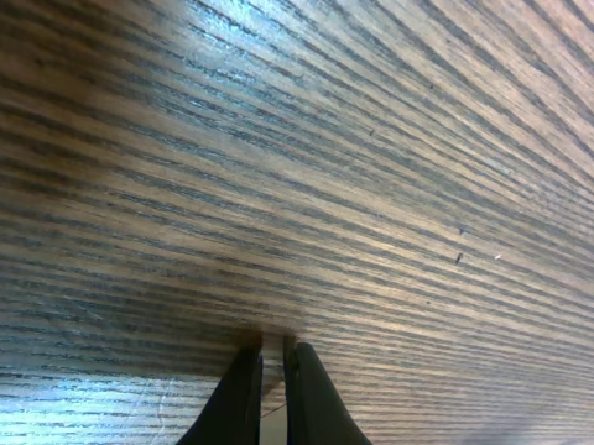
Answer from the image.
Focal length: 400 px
Could you estimate how far the point at column 250, row 382 is from the camera? about 7.6 centimetres
Tell me the distance from the camera to the point at column 171, row 330. about 8.2 centimetres
Taking depth into account, what's the distance between the point at column 250, row 382 and the point at column 171, row 330? about 2.0 centimetres
Work out which of the point at column 40, row 281 and the point at column 498, row 313 is closer to the camera. the point at column 40, row 281
What is the depth value of the point at column 324, row 331? about 10.1 centimetres
